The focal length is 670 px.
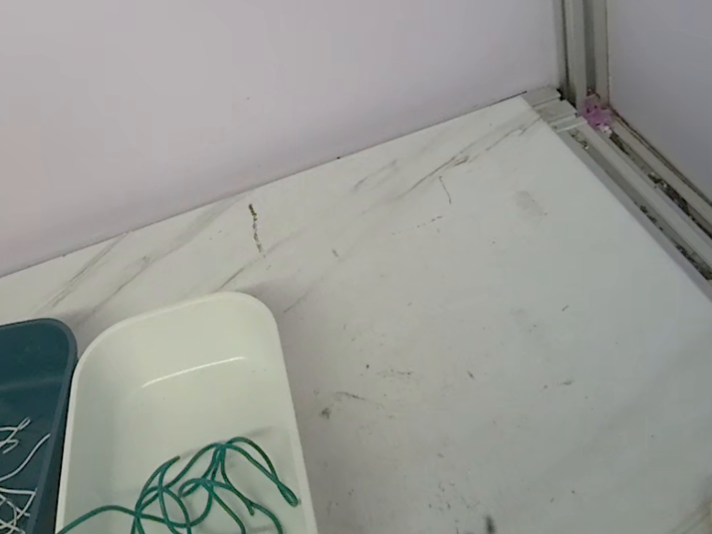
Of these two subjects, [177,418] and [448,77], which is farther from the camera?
[448,77]

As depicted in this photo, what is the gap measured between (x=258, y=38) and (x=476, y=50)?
0.21 m

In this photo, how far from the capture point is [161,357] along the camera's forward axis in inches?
21.45

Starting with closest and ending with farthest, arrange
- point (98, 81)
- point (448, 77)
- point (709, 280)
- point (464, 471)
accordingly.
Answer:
point (464, 471)
point (709, 280)
point (98, 81)
point (448, 77)

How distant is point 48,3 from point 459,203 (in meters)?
0.41

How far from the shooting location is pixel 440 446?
493mm

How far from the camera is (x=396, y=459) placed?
1.609 feet

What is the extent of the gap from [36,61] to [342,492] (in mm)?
446

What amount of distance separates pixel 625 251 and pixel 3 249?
599 millimetres

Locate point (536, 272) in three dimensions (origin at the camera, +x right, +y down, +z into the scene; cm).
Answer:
(12.2, 0.1, 57.7)

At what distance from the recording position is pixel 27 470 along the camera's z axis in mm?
516

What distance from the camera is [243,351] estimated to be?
54.9 cm

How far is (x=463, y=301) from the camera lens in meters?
0.57

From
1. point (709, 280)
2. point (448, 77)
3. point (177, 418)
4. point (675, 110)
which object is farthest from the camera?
point (448, 77)

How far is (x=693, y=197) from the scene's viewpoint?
0.66m

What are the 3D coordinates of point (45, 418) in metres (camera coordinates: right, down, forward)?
(-0.265, 0.128, 0.546)

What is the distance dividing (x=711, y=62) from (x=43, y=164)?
22.66 inches

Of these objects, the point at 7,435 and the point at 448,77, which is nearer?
the point at 7,435

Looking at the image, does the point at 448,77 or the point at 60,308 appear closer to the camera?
the point at 60,308

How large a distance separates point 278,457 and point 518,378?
0.17 meters

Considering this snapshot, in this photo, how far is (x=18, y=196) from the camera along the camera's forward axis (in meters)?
0.67

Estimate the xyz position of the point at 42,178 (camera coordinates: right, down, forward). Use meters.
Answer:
(-0.334, -0.086, 0.666)

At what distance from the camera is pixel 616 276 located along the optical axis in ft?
1.85
